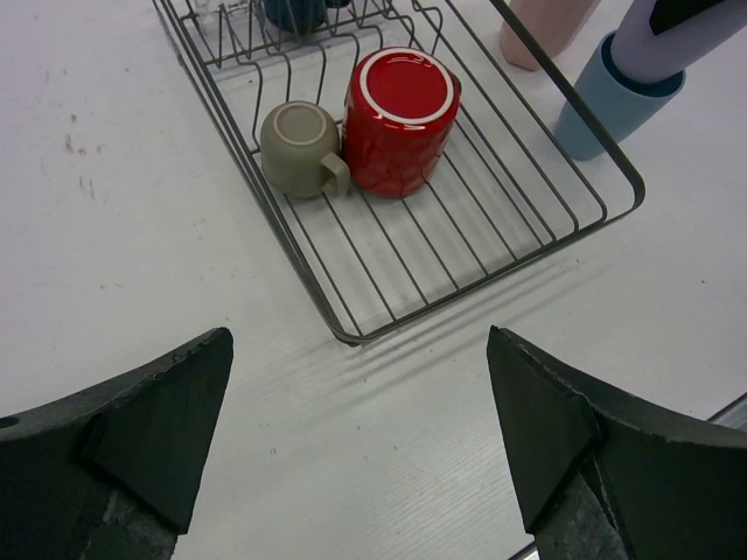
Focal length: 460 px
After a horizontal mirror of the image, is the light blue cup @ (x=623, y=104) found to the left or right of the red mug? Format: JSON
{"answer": "left"}
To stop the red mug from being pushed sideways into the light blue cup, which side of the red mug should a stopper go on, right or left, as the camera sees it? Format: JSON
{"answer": "right"}
